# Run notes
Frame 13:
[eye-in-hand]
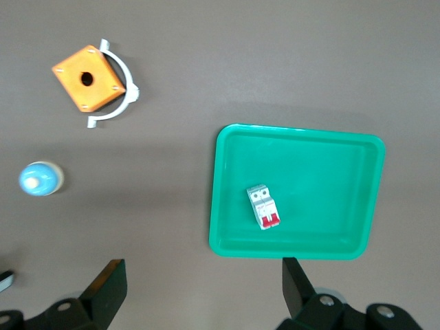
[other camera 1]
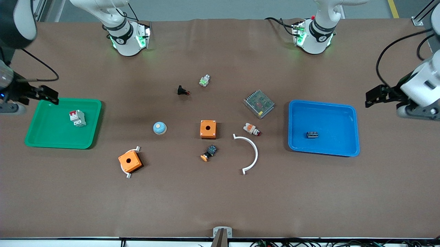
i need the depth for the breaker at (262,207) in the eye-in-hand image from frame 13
0.475 m
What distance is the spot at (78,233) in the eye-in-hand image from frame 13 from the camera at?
0.520 m
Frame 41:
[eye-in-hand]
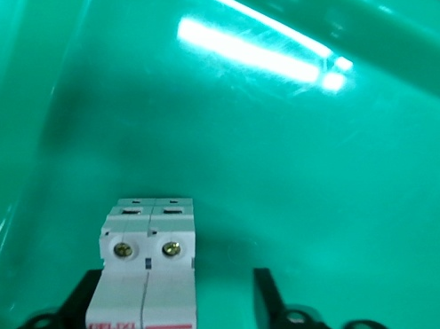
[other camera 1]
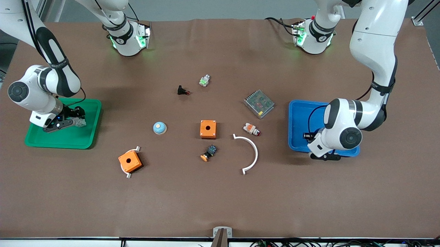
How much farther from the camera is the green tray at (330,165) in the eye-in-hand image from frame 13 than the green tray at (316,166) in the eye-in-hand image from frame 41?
0.368 m
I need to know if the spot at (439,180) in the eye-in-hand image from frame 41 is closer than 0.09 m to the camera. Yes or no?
no
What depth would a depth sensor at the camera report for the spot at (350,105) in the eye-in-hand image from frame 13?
0.517 m
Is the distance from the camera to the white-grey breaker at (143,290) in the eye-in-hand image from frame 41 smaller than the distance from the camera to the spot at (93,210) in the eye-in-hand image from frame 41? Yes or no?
yes
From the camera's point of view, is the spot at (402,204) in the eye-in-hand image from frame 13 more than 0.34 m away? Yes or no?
yes
